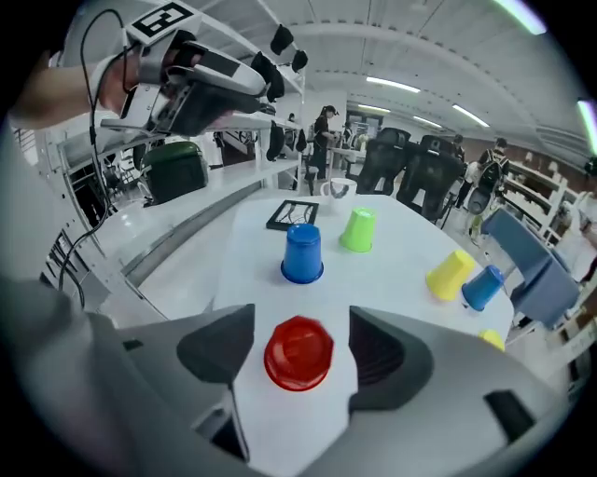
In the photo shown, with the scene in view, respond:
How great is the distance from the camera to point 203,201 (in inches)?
20.03

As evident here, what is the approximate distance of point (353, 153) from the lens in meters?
2.064

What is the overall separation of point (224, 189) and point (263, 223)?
0.443m

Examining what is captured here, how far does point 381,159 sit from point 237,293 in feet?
5.004

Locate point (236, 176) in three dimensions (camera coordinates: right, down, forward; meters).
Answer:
(-0.436, -0.412, 0.839)

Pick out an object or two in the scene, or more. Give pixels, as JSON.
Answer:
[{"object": "red cup", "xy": [299, 351]}]

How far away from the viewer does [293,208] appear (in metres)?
0.405

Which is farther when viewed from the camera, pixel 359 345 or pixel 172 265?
pixel 172 265

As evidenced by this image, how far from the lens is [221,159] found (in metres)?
3.066

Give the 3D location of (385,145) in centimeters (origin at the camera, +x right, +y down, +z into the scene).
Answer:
(74.0, -82.5, 100.7)

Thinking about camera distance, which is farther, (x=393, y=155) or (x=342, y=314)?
(x=393, y=155)

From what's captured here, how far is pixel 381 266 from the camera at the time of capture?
0.812 ft

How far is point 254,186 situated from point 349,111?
5.357m

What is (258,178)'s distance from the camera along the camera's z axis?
0.911 meters

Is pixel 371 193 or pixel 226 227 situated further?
pixel 371 193

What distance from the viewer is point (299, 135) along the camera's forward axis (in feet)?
4.755

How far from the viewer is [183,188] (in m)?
0.522

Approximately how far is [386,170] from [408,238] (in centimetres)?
127.6
